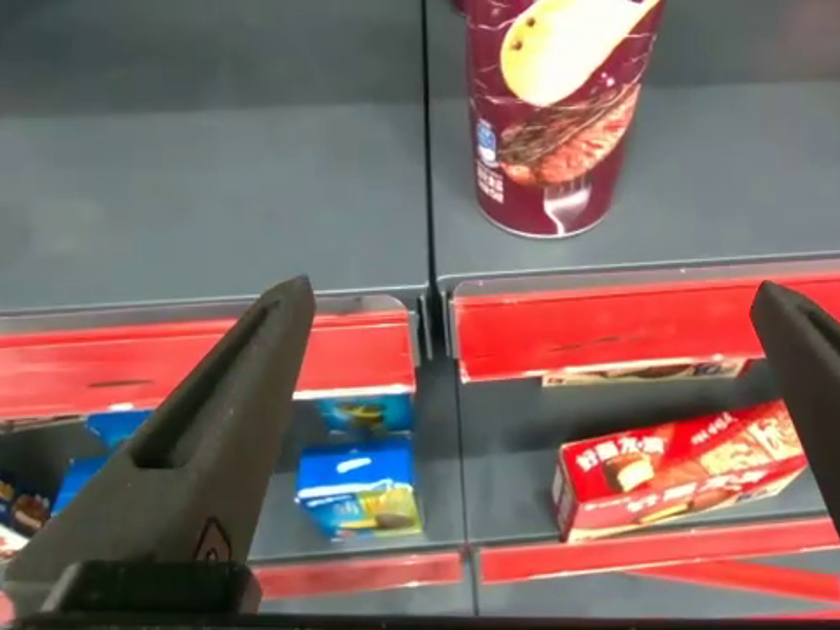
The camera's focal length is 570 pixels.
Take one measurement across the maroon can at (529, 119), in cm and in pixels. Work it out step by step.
True span ~ 5.9 cm
Opposite edges: (471, 119), (630, 119)
Apparent span = 630 - 471 = 159 px
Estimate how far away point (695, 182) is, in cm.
26.5
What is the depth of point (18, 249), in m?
0.258
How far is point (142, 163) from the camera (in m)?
0.294
